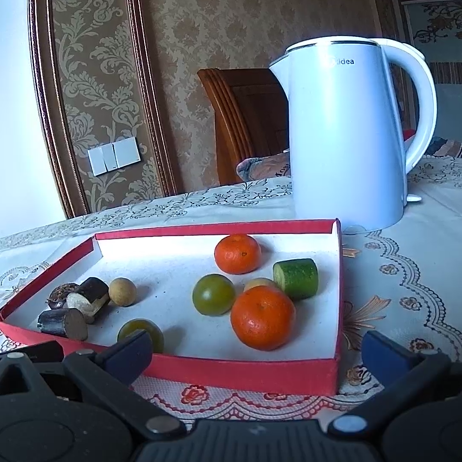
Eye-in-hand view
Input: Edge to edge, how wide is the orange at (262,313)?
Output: around 4 centimeters
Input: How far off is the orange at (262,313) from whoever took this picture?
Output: around 20 centimeters
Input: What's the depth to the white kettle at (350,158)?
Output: around 34 centimeters
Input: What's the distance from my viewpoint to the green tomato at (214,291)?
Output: around 24 centimeters
